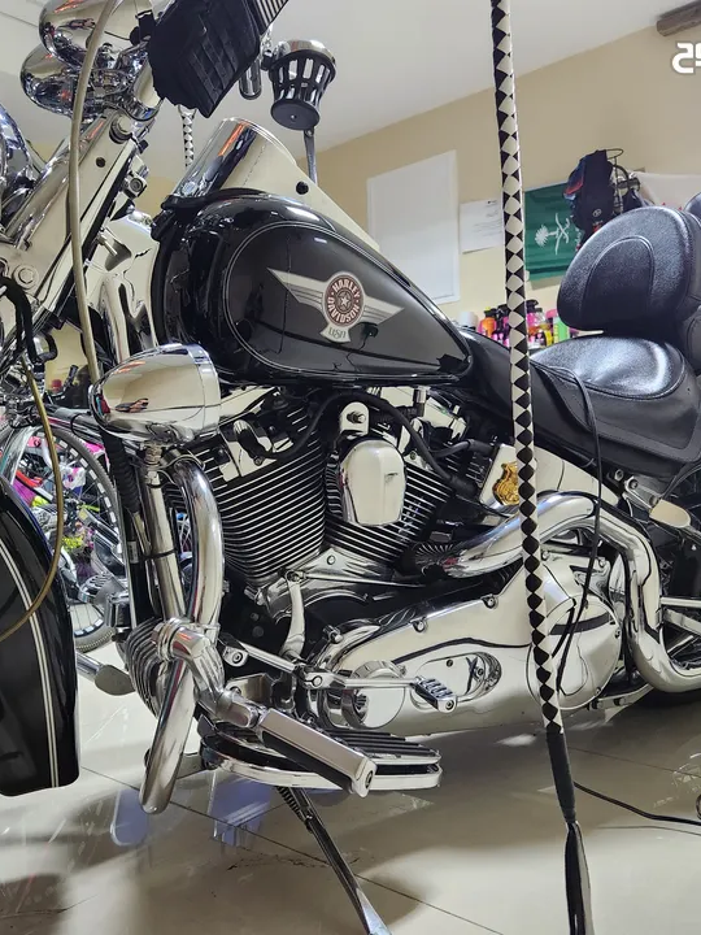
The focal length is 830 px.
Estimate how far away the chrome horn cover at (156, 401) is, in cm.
93.5
